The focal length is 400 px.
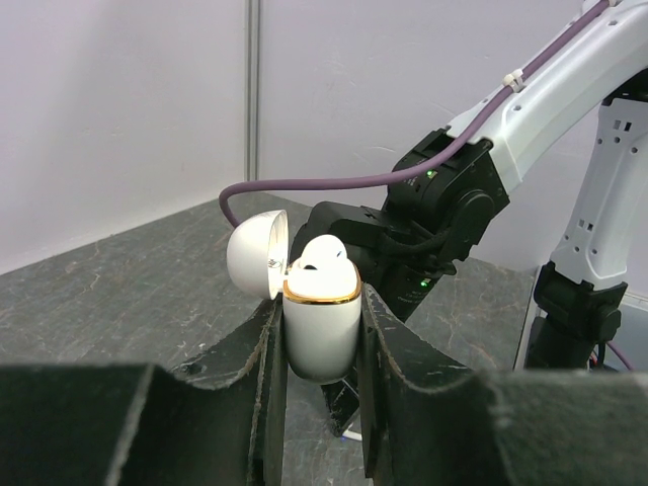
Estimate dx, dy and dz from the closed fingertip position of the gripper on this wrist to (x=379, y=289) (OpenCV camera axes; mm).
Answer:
(41, 17, 168)

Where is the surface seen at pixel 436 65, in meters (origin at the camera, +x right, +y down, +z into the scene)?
(0.204, -0.342, 0.752)

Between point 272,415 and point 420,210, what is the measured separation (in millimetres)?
233

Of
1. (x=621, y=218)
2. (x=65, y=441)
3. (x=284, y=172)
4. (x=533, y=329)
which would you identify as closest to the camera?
(x=65, y=441)

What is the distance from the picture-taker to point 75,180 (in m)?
0.683

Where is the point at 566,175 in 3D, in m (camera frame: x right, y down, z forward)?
(0.427, -0.125, 0.710)

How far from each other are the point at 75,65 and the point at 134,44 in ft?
0.377

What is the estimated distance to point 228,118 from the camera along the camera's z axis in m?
0.948

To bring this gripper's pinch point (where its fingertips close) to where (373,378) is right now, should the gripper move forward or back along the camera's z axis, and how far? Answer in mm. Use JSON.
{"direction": "back", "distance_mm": 62}

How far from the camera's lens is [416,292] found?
1.045 ft

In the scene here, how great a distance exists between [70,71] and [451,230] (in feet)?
2.165

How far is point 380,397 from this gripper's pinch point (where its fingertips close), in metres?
0.074

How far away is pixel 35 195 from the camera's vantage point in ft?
2.087

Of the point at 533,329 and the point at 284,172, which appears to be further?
the point at 284,172

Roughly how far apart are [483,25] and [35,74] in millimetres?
730

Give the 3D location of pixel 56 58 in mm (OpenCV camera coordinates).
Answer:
(-420, -286, 602)

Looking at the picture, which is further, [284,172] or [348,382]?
[284,172]

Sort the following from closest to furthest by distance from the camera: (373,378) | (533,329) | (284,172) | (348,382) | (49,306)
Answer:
(373,378)
(348,382)
(49,306)
(533,329)
(284,172)

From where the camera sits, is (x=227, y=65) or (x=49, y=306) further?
(x=227, y=65)

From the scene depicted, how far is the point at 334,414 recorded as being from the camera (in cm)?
39.6

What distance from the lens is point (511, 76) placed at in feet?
0.994

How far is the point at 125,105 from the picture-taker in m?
0.719

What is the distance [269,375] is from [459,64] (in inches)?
30.90

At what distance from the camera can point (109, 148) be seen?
71.9 centimetres

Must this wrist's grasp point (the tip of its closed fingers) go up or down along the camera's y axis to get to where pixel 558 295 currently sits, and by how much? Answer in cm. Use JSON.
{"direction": "down", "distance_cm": 4.1}

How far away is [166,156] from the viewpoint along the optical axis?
83.1 cm

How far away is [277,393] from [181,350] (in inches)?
17.32
